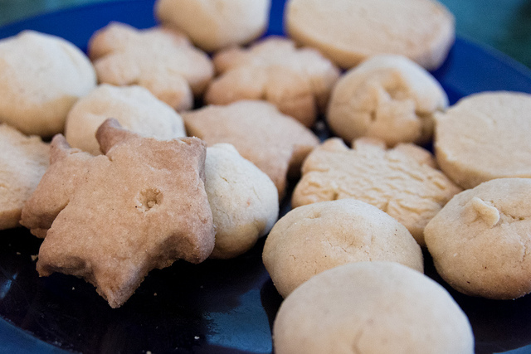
The z-distance from the camera to the shortbread cookie @ <120, 209> is 20.7 cm.
Relative to the camera, the point at <153, 79> sits at a depth of 28.5 cm.
The round cookie @ <377, 179> is at a depth of 25.0 cm.
